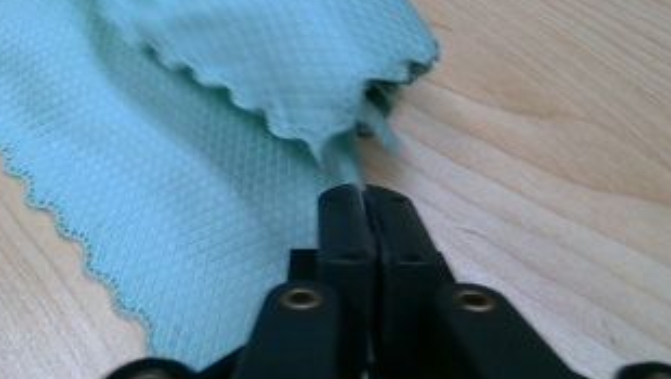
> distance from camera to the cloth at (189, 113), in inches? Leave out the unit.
4.9
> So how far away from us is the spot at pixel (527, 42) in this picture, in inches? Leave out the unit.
6.4
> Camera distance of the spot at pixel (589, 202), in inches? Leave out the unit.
5.2
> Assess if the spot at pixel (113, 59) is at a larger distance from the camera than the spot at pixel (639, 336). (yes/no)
yes
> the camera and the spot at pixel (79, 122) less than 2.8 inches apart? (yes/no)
no
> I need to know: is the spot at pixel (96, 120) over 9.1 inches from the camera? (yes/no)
no
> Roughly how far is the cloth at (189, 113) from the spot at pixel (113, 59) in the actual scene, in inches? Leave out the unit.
1.4
